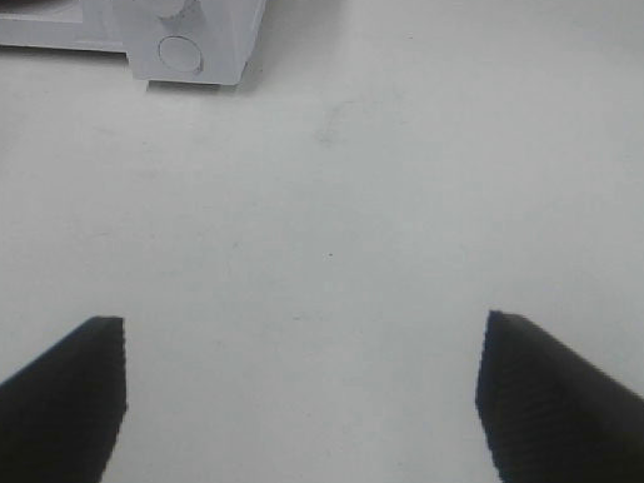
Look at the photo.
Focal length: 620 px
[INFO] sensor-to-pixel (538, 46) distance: 57.0 centimeters
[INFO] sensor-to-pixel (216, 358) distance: 38.8 centimeters
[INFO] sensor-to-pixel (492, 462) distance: 35.5 centimeters
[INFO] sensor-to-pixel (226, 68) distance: 49.9 centimeters
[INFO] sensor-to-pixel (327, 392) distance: 37.6 centimeters
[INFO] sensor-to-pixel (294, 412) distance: 36.9 centimeters
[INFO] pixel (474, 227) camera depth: 44.9 centimeters
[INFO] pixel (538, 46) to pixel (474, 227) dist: 22.6 centimeters
